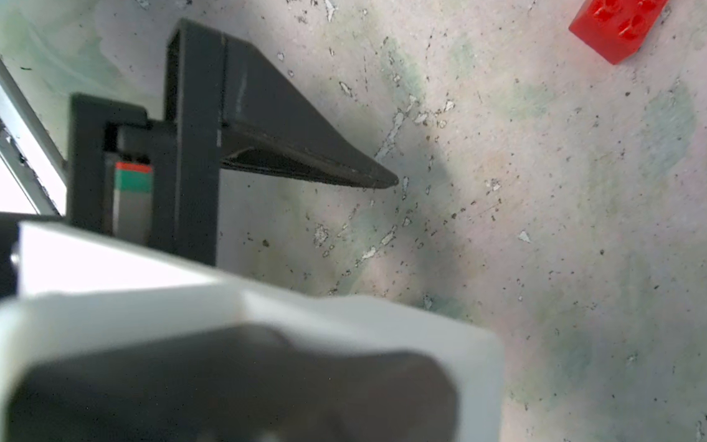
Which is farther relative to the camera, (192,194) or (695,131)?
(695,131)

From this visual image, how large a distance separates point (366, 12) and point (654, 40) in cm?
15.8

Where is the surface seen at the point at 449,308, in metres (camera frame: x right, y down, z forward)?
(0.054, 0.045, 0.224)

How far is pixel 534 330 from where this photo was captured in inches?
8.78

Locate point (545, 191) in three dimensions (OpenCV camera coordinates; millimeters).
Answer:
(106, -14, 223)

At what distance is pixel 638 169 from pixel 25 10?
0.33 m

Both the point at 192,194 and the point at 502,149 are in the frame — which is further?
the point at 502,149

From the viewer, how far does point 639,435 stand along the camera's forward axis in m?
0.22

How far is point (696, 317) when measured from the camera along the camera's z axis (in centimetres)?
22.2

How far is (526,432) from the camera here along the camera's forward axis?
0.734ft

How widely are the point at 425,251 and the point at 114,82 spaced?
176 millimetres

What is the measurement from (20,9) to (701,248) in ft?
1.23

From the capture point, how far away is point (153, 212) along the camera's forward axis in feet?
0.31

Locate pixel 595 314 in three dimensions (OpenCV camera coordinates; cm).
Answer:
(13.7, 4.9, 22.2)

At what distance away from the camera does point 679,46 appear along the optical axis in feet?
0.73

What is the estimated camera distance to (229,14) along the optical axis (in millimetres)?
225

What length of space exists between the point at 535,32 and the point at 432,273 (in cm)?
13.2

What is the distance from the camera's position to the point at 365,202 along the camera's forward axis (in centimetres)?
22.5

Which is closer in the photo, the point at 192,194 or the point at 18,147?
the point at 192,194

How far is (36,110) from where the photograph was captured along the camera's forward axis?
0.748 feet

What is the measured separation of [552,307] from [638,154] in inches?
3.63
